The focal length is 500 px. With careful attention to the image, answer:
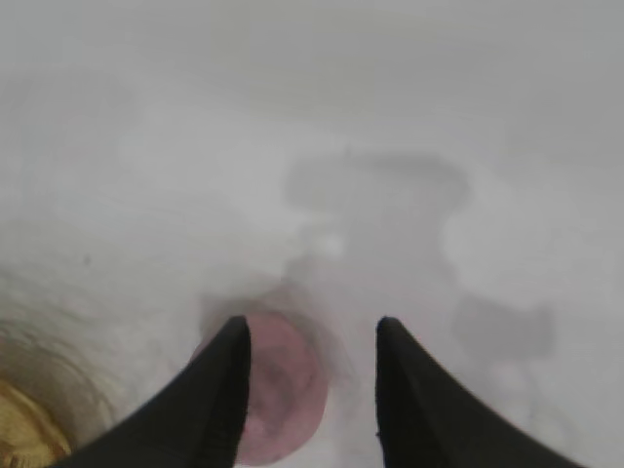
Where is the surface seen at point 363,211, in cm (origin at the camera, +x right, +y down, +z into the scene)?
(2.2, -0.6, 22.7)

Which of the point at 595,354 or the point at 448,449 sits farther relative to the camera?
the point at 595,354

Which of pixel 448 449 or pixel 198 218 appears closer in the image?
pixel 448 449

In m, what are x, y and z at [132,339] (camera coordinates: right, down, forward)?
(-0.087, 0.056, 0.240)

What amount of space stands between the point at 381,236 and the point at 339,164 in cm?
3.8

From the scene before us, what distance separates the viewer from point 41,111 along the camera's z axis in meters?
0.25

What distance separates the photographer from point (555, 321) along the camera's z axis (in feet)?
0.70

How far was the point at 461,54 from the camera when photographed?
22.4 cm

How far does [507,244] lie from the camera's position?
21.8cm

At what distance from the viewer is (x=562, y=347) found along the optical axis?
21.4 centimetres

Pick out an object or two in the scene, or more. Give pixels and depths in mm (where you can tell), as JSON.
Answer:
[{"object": "basket", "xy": [25, 434]}, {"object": "peach", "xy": [283, 391], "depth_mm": 203}]

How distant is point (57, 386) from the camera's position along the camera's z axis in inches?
9.64

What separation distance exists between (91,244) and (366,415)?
6.04 inches

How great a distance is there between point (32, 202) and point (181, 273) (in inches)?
3.34

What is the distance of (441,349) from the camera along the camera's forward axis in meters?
0.22

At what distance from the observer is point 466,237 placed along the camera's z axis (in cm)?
22.1

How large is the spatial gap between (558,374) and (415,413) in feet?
0.52
